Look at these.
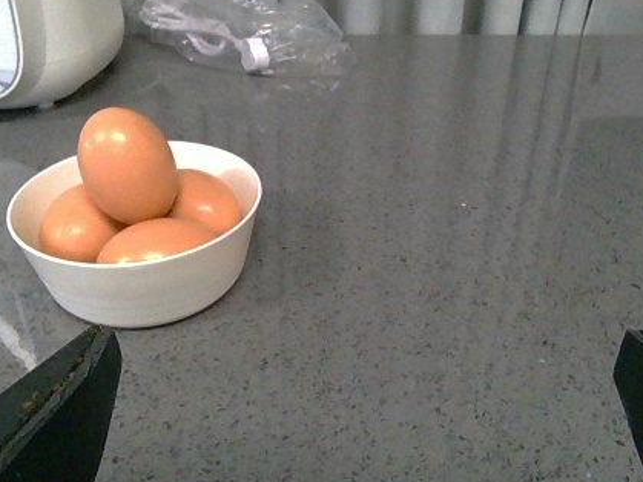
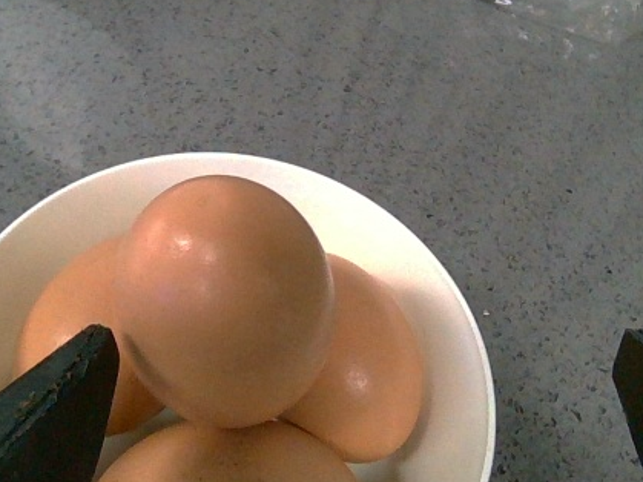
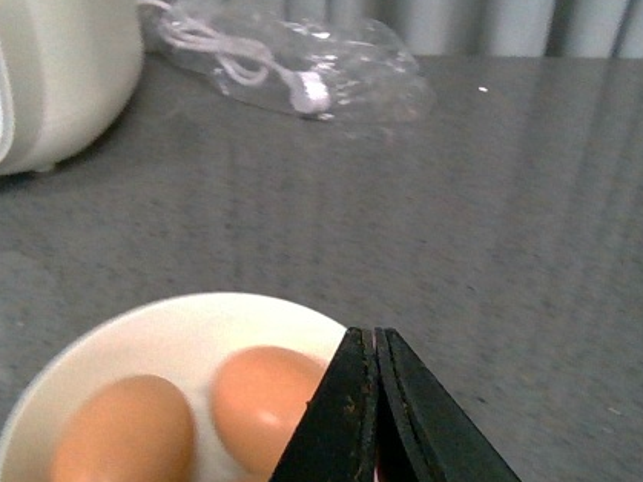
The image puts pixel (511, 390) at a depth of 25.3 centimetres.
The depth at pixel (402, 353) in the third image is 9.2 centimetres.
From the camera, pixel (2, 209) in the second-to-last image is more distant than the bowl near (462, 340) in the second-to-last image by 4.9 centimetres.
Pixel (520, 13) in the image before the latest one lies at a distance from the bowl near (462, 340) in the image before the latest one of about 28.9 centimetres.
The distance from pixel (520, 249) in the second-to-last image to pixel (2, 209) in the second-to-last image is 18.7 centimetres.
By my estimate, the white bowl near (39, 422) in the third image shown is 18.0 centimetres from the camera.
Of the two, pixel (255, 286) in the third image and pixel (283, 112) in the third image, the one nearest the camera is pixel (255, 286) in the third image.
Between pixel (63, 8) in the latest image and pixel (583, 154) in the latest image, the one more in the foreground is pixel (63, 8) in the latest image.
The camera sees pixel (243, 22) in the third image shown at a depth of 51.3 centimetres.
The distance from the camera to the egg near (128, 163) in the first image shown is 26.5 centimetres.
